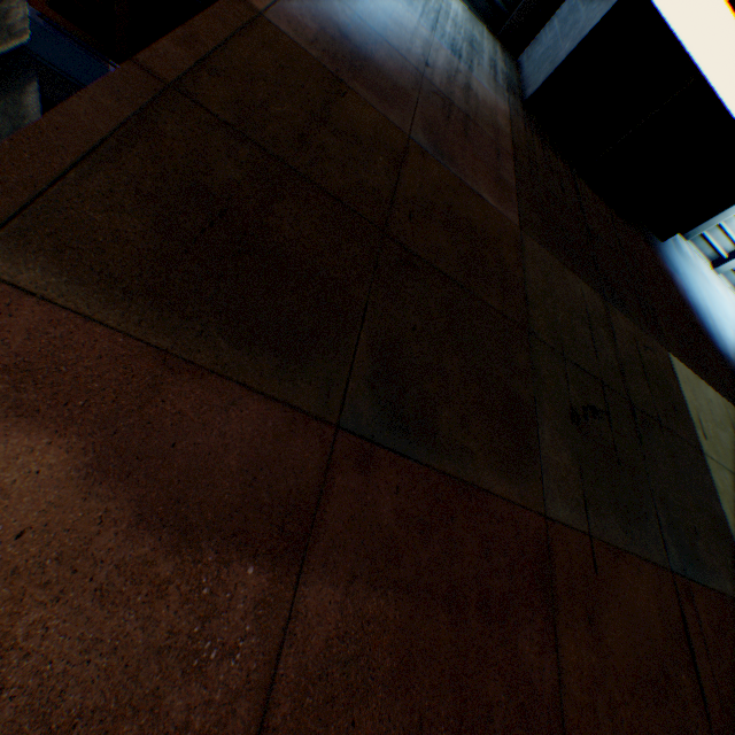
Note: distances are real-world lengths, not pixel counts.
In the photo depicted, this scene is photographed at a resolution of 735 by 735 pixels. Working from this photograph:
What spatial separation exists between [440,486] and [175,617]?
1288 mm

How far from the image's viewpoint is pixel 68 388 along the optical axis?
1259 mm

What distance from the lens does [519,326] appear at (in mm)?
3123

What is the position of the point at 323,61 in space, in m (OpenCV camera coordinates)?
(-0.38, -2.62, 3.15)

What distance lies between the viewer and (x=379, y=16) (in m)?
4.30

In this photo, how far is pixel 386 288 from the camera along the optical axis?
7.81ft

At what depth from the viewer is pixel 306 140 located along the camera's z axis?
2559 millimetres

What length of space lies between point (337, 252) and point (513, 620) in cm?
224

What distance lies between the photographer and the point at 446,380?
7.65 feet

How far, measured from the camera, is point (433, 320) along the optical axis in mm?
2512

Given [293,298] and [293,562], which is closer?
[293,562]

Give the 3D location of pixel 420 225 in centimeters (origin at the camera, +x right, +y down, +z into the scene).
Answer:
(42, -113, 292)

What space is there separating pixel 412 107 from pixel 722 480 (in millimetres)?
5396

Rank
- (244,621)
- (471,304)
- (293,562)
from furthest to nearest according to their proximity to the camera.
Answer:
(471,304)
(293,562)
(244,621)

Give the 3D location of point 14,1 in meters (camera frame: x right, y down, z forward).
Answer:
(-7.73, -8.00, 8.04)

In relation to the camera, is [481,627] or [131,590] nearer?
[131,590]

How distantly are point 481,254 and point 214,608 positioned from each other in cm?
314

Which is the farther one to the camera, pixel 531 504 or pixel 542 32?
pixel 542 32

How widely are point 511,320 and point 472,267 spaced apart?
0.56 meters

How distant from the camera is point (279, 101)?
258 cm

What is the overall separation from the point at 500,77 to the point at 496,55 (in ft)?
3.15

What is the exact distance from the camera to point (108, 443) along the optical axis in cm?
126

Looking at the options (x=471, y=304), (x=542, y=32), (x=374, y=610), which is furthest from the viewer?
(x=542, y=32)
